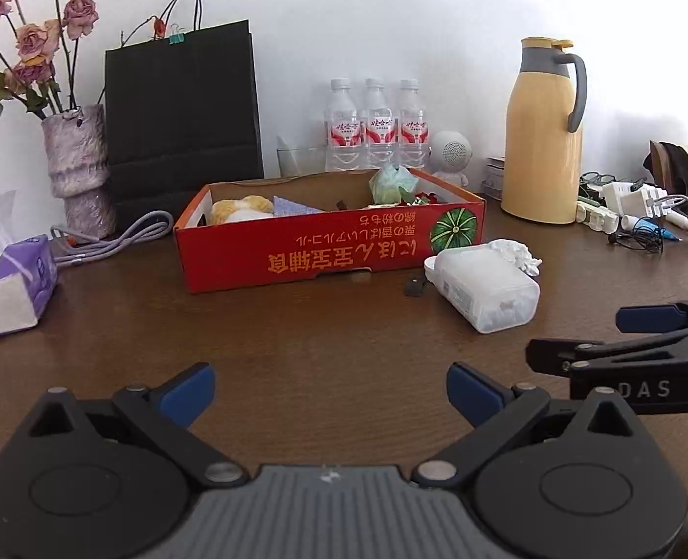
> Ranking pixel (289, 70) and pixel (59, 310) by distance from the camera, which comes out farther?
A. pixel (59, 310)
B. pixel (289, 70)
B
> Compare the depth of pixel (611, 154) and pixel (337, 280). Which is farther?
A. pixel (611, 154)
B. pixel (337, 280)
A
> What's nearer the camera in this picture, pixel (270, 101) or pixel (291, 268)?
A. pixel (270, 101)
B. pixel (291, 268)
B
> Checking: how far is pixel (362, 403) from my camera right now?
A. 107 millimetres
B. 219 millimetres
B
